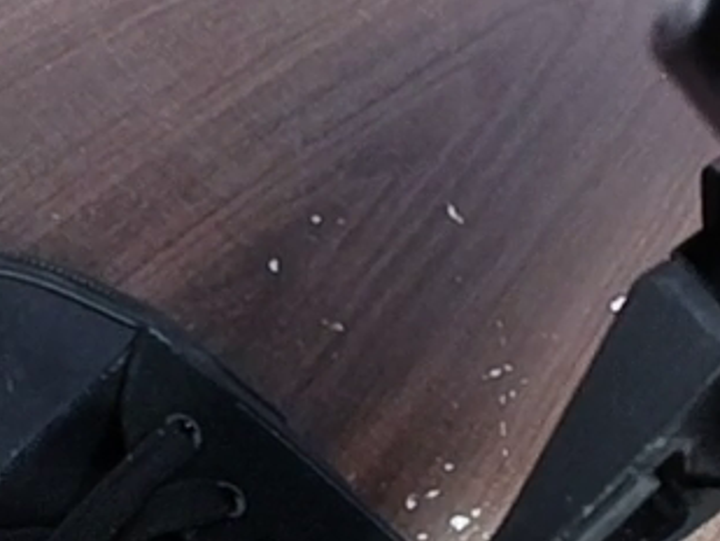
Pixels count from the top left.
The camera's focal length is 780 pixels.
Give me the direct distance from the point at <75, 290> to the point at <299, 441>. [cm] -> Approximately 6.0 centimetres.
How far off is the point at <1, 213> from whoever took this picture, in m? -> 0.207 metres.
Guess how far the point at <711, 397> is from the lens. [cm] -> I'd say 9.6 centimetres.
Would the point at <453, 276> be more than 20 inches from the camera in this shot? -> No.
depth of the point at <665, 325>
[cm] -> That's 10.1 centimetres.
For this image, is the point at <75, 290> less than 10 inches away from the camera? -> Yes.
